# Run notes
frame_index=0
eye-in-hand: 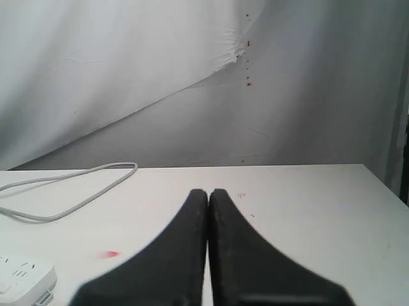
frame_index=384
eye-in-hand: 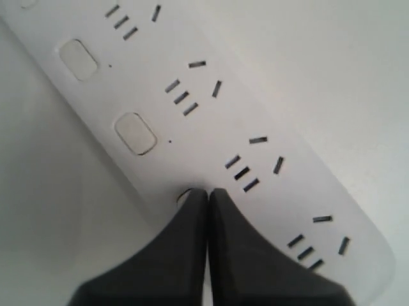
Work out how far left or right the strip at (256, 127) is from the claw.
right 2.0 cm
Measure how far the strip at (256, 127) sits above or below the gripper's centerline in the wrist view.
up 3.2 cm
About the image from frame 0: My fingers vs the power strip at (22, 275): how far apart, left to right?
left 21.3 cm
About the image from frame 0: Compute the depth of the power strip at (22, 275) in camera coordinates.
37.5 cm
